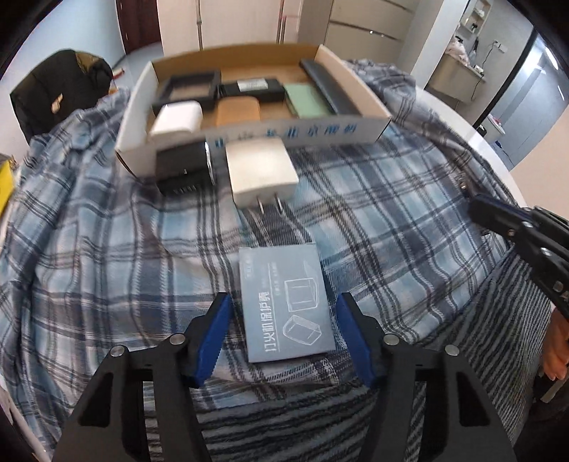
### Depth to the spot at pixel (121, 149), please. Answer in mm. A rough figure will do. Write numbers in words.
One hundred nineteen millimetres

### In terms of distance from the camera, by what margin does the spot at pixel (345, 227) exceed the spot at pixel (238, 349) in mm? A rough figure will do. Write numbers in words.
Forty millimetres

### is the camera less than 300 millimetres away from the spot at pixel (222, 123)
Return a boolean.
True

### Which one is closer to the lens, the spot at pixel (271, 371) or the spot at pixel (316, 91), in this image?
The spot at pixel (271, 371)

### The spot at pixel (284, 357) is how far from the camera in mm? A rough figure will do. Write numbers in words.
One hundred millimetres

